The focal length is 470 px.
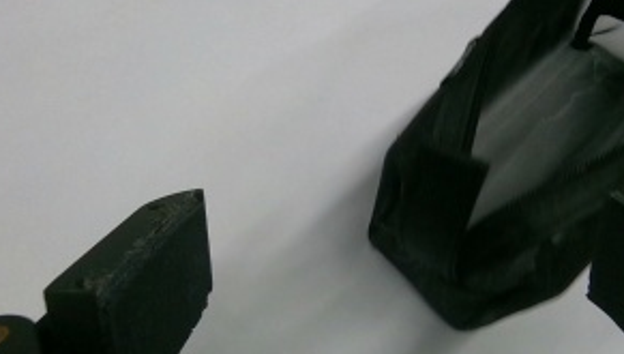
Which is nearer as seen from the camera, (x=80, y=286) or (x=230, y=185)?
(x=80, y=286)

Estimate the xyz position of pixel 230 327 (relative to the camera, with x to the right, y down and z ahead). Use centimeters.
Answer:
(-2.9, 5.5, 17.4)

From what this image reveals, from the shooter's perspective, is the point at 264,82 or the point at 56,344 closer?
the point at 56,344

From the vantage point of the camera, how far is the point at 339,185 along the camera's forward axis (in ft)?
0.681

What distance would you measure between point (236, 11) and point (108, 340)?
0.792ft

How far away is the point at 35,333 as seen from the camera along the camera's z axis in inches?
2.50

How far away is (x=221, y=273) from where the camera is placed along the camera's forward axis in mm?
185

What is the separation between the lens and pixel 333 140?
8.74 inches

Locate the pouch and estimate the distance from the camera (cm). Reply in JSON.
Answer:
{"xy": [550, 127], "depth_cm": 21.8}

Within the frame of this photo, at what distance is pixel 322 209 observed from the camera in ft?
0.658

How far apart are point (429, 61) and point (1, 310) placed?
0.222 meters

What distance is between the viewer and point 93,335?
2.50 inches

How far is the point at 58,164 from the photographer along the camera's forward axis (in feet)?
0.706

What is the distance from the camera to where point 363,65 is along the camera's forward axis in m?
0.251

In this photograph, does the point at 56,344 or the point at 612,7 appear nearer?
the point at 56,344

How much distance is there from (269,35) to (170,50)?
5.3 centimetres

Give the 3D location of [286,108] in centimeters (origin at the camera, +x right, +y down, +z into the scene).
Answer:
(-1.2, -3.4, 23.4)
